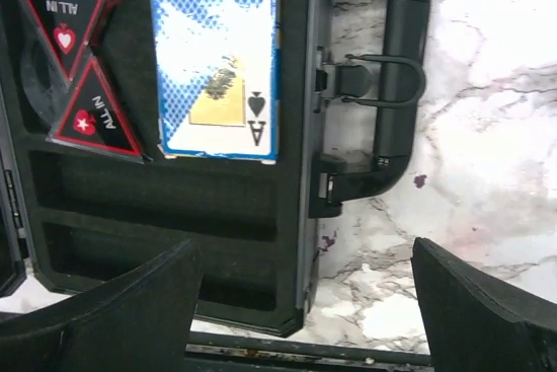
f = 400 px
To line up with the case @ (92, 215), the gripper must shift left.
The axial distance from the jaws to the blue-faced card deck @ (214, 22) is 11.2 cm.
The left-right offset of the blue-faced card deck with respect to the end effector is 4.7 cm to the left.
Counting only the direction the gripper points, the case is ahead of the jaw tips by 8.3 cm.
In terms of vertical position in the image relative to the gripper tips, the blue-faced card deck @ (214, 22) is further up.
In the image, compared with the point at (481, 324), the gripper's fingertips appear higher.
